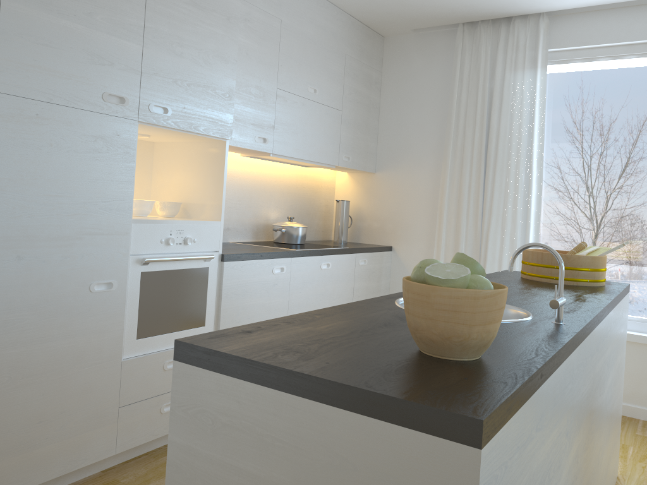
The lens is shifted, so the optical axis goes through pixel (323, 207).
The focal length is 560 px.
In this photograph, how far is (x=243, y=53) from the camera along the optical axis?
3265mm

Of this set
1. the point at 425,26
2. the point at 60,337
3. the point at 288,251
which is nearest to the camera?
the point at 60,337

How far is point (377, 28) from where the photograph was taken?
4.52m

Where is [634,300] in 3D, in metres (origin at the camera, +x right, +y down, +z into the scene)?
(2.07, 0.62, 3.73)

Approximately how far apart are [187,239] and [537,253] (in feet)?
5.47

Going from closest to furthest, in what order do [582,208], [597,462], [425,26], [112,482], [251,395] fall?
[251,395] < [597,462] < [112,482] < [582,208] < [425,26]

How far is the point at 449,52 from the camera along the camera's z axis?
14.4 feet

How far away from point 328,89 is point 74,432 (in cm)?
272

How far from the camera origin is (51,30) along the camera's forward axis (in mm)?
2081

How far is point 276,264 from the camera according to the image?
130 inches

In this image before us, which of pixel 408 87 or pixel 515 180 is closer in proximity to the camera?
pixel 515 180

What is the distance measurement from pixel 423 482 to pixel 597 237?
354cm

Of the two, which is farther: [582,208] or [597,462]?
[582,208]

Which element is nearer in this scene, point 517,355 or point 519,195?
point 517,355

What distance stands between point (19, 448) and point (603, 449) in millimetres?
2183

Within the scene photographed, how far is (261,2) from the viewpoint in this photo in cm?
338

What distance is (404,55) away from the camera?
15.1ft

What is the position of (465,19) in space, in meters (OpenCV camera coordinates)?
(1.06, -1.40, 4.19)

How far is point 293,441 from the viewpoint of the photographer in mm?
920

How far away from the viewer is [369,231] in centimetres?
473

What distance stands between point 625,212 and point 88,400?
11.3 ft

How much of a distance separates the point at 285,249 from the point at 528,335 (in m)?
2.29

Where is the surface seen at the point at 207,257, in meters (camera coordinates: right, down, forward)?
(-0.58, 0.26, 2.81)
